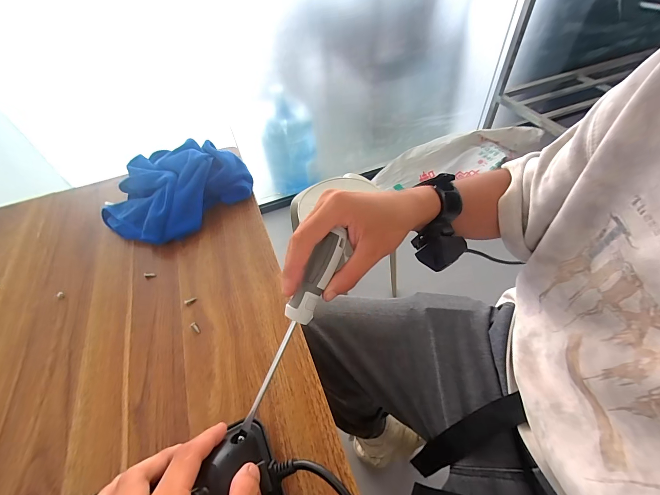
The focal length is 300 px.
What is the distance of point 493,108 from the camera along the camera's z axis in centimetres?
154.6

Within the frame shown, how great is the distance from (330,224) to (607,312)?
0.829 feet

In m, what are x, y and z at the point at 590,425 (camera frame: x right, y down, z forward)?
(0.237, 0.162, 0.276)

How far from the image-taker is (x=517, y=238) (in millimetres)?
360

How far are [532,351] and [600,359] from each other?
9.7 cm

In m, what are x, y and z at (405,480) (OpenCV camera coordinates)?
(0.214, 0.658, 0.854)

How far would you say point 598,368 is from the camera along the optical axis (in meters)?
0.260

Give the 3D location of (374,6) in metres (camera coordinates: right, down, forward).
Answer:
(0.149, -0.802, 1.008)

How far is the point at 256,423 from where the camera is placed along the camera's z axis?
257 millimetres

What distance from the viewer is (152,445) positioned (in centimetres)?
26.1

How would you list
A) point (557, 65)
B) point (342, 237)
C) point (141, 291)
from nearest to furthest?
point (342, 237) → point (141, 291) → point (557, 65)

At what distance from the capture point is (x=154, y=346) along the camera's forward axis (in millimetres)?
321

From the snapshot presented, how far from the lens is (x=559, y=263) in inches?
12.17

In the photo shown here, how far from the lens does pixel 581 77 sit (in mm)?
1571

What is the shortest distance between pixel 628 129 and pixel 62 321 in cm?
57.1

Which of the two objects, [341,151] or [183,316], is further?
[341,151]

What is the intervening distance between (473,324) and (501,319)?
37 millimetres

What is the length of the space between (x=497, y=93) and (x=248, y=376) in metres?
1.756

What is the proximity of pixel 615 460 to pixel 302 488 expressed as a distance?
253mm

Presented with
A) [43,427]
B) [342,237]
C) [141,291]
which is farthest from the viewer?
[141,291]

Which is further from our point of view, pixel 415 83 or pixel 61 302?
pixel 415 83

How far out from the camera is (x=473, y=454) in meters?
0.364
